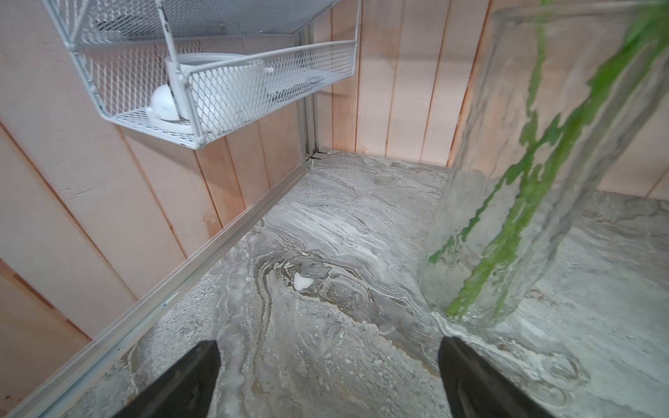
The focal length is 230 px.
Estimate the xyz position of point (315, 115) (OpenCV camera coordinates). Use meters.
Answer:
(-0.029, -0.199, 0.507)

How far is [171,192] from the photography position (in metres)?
0.287

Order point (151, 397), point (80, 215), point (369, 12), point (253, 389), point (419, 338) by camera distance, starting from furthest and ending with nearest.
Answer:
point (369, 12) → point (80, 215) → point (419, 338) → point (253, 389) → point (151, 397)

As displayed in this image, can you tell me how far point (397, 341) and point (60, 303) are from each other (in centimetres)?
29.9

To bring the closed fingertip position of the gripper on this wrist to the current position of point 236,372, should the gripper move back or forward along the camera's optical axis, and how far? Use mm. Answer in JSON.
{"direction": "forward", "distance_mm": 80}

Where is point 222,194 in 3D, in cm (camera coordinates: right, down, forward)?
(-16.2, -2.7, 35.7)

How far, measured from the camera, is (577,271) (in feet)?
0.771

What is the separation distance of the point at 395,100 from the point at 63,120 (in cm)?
43.4

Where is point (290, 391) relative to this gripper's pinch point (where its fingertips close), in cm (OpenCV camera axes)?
(-2.7, 6.7, 7.0)

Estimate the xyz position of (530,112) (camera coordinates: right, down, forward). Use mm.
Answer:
(92, -43, 106)

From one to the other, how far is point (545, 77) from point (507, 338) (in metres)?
0.180

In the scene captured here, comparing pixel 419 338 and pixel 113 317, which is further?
pixel 113 317

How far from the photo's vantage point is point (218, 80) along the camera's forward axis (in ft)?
0.564

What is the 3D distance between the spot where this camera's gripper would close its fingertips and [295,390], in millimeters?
100

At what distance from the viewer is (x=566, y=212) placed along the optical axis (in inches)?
4.99

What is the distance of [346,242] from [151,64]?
10.31 inches

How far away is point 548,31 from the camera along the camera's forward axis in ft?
0.304

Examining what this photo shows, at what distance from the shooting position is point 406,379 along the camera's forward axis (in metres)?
0.168

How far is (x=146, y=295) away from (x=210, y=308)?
0.413 ft

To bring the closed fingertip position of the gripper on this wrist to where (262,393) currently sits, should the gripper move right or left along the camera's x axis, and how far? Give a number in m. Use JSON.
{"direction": "left", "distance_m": 0.047}

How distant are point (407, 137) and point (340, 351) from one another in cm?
38.7

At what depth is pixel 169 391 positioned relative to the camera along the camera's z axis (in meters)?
0.067

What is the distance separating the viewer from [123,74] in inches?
8.25

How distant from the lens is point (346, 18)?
0.400 m

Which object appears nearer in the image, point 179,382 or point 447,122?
point 179,382

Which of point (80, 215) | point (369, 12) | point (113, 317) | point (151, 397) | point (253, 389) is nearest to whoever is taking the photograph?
point (151, 397)

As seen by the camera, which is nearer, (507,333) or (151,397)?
(151,397)
